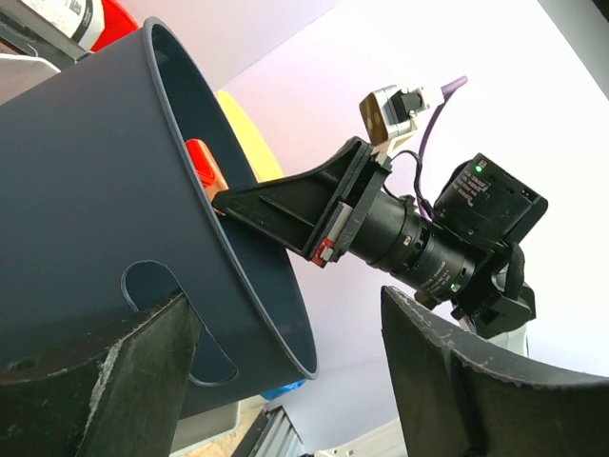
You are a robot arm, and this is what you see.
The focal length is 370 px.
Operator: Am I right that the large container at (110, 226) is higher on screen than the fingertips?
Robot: Yes.
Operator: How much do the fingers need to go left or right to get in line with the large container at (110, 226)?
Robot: 2.3 in left, approximately.
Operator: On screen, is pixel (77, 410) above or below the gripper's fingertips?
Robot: In the picture, pixel (77, 410) is below the gripper's fingertips.
